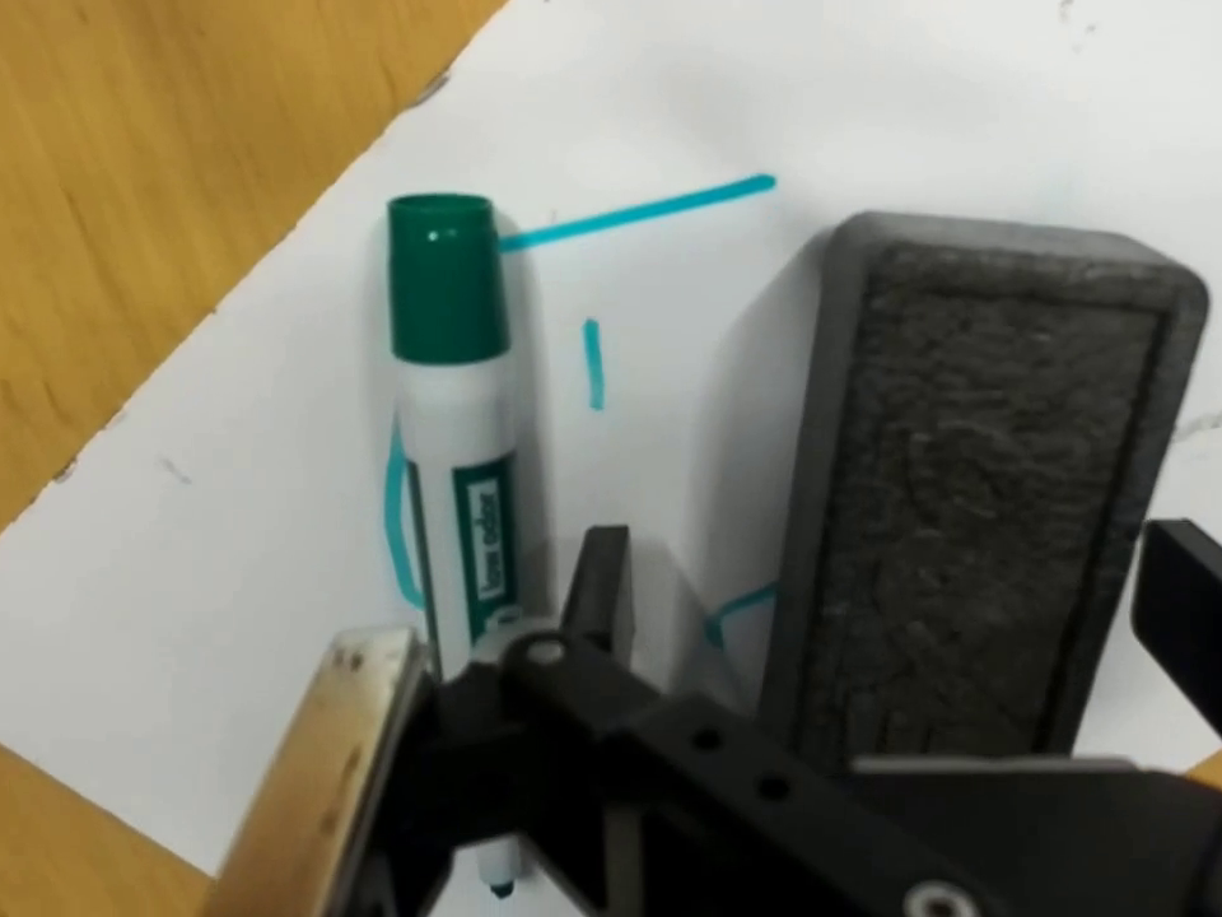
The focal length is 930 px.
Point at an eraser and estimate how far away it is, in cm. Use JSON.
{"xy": [978, 496], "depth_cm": 13.7}
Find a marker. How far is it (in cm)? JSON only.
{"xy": [453, 394], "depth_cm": 14.2}
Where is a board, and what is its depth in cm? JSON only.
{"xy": [225, 534], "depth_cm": 17.3}
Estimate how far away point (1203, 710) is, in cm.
13.8
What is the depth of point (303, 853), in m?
0.08
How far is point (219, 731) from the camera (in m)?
0.19
